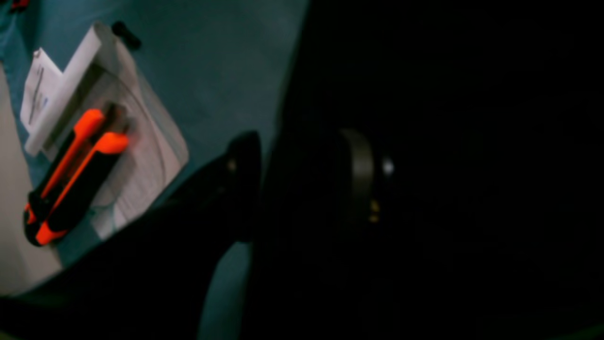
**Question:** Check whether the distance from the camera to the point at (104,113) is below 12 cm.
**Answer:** no

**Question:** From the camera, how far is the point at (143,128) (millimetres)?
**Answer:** ~150 mm

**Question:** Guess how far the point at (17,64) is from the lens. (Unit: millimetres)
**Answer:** ~191 mm

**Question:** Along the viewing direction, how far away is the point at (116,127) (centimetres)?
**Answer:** ~15.8 cm

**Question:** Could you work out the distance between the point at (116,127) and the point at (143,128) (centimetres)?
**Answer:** ~2.3 cm

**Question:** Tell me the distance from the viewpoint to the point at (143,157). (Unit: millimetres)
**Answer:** ~154 mm

